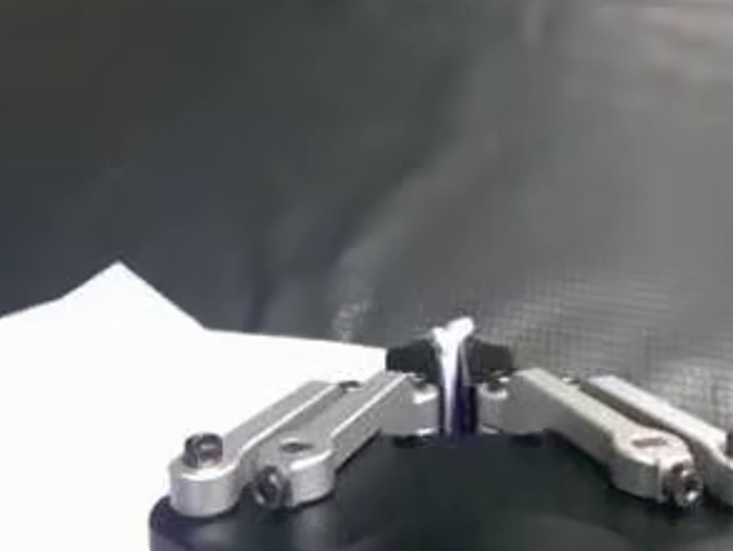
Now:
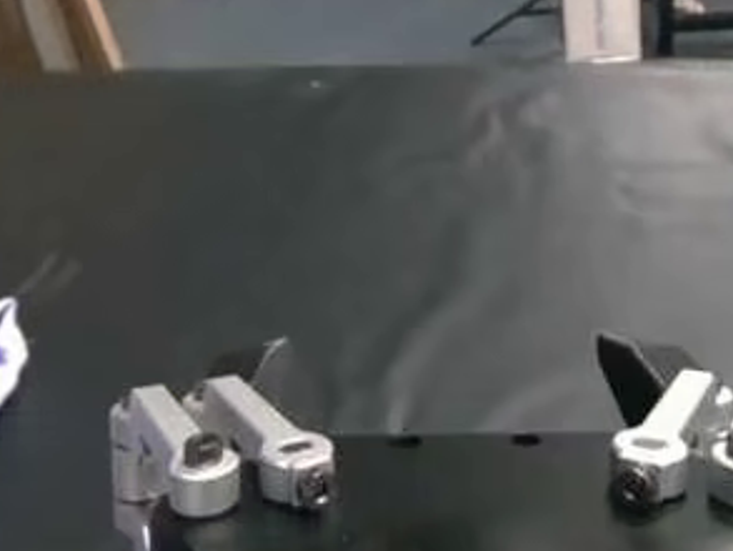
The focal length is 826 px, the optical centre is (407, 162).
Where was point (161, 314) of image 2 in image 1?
[60, 149]
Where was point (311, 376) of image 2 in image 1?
[241, 252]
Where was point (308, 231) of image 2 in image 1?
[259, 55]
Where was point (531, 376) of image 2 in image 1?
[530, 272]
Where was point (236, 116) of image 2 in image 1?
out of view
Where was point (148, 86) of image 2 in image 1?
out of view
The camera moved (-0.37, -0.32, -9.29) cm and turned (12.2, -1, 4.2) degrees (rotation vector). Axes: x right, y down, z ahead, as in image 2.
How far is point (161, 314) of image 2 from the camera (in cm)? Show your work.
In image 1: (60, 149)
Lens distortion: small
Corrected for the turn = (60, 149) rotated by (-12.2, 1, -4.2) degrees = (76, 352)
Disparity in x = 76 - 161 = -85 px
Pixels from centre = 76 - 407 = -331 px
Depth = (focal length * move right - pixels from centre * move ahead) / disparity = (826 * (-0.37) - (-331) * (-9.29)) / (-85) = (-305.62 - 3074.99) / (-85) = -3380.61 / (-85) = 39.8 cm
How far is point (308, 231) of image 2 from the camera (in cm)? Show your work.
In image 1: (259, 55)
Lens distortion: small
Corrected for the turn = (259, 55) rotated by (-12.2, 1, -4.2) degrees = (273, 242)
Disparity in x = 273 - 308 = -35 px
Pixels from centre = 273 - 407 = -134 px
Depth = (focal length * move right - pixels from centre * move ahead) / disparity = (826 * (-0.37) - (-134) * (-9.29)) / (-35) = (-305.62 - 1244.86) / (-35) = -1550.48 / (-35) = 44.3 cm
